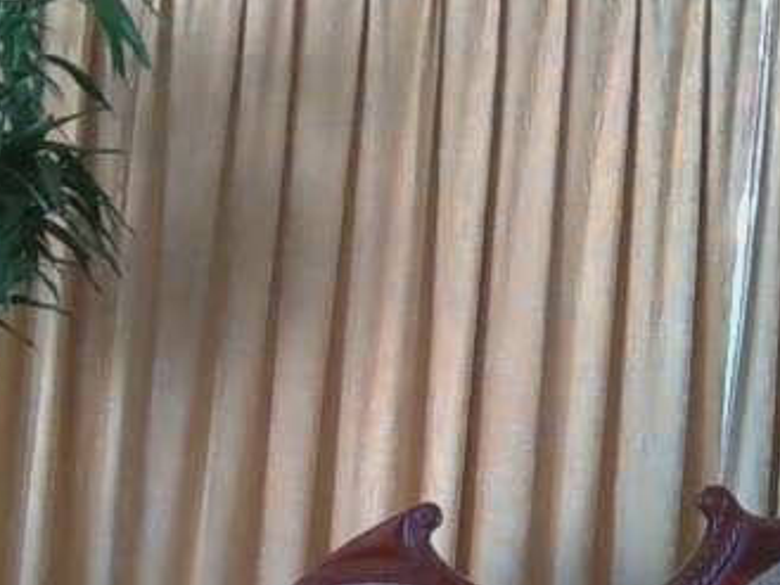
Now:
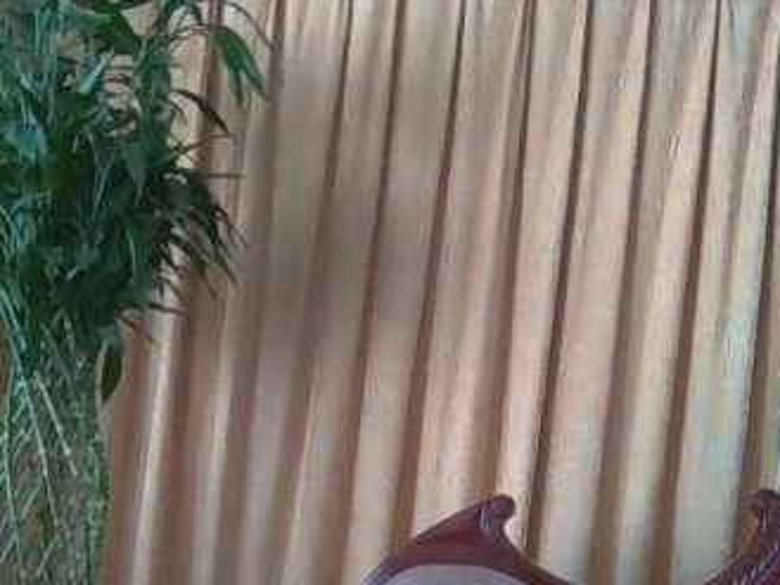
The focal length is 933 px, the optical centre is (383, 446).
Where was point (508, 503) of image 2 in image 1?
[434, 512]
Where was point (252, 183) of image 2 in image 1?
[141, 170]
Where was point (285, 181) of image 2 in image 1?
[179, 166]
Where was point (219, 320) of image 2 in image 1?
[108, 321]
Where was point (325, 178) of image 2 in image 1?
[224, 163]
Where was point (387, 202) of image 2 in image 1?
[292, 187]
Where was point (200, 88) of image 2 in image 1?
[77, 60]
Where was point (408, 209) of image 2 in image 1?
[316, 195]
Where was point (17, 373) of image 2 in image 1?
out of view
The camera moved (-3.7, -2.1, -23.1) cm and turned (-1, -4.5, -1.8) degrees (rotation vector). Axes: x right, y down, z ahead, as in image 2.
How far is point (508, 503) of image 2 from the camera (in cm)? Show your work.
Same point in image 1: (434, 512)
Lens distortion: small
Corrected for the turn = (434, 512) rotated by (1, 4.5, 1.8) degrees = (506, 499)
Shift in y = 499 - 503 = -4 px, too small to triangulate
Depth by eye ~ 203.3 cm
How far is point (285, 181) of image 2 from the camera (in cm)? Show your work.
Same point in image 1: (179, 166)
Lens distortion: small
Corrected for the turn = (179, 166) rotated by (1, 4.5, 1.8) degrees = (263, 147)
Shift in y = 147 - 181 = -34 px
Pixels from centre = 147 - 446 = -299 px
Depth = (focal length * move down - pixels from centre * move ahead) / shift = (933 * (-2.1) - (-299) * (-23.1)) / (-34) = (-1959.3 - 6906.9) / (-34) = -8866.2 / (-34) = 260.8 cm
